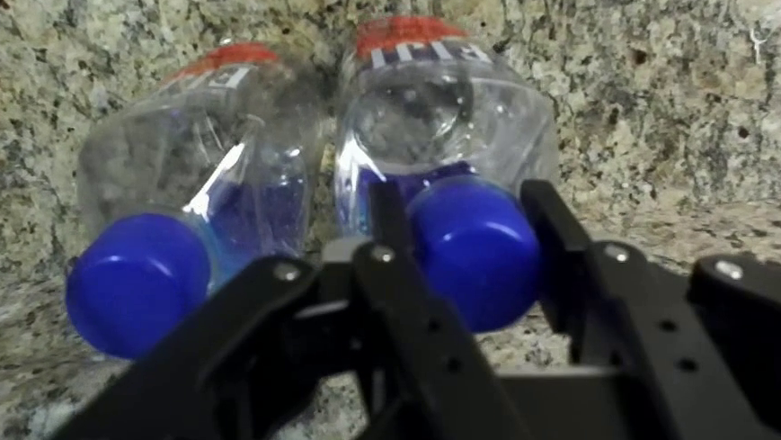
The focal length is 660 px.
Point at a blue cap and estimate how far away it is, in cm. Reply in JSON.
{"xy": [140, 276], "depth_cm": 14.4}
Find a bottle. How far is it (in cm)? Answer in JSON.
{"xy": [200, 161], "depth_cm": 18.5}
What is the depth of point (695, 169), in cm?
32.1
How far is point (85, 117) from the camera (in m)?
0.322
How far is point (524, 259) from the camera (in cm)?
14.0
